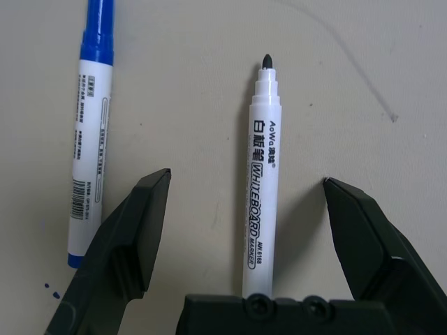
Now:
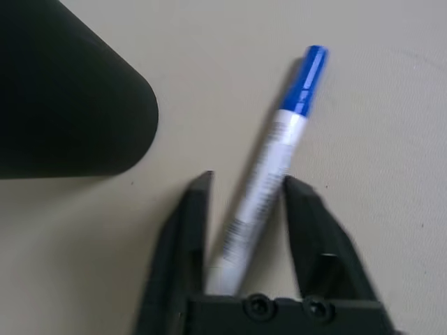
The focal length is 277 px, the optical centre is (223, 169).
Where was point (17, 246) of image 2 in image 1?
out of view
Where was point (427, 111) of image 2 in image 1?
[221, 43]
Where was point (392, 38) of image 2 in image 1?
out of view
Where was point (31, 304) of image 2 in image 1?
out of view
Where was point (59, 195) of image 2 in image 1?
out of view
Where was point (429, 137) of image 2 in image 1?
[229, 67]
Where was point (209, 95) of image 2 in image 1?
[25, 73]
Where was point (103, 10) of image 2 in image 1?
out of view
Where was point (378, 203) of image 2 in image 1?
[203, 138]
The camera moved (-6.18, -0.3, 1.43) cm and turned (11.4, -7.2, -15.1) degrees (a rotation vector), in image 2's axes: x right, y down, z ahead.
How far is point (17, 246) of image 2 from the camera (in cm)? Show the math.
Match in image 1: out of view, so can't triangulate
Depth ≈ 16.9 cm
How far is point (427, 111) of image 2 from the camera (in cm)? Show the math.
Match in image 1: (221, 43)
Lens distortion: small
With the camera's turn undone = (221, 43) rotated by (-11.4, 7.2, 15.1) degrees = (279, 111)
Parallax in x = 279 − 427 = -148 px
Pixels from centre = 279 − 223 = 56 px
Depth = (focal length × move right − pixels from centre × move ahead) / parallax = (277 × (-6.18) − 56 × 1.43) / (-148) = (-1711.86 − 80.08) / (-148) = -1791.94 / (-148) = 12.1 cm
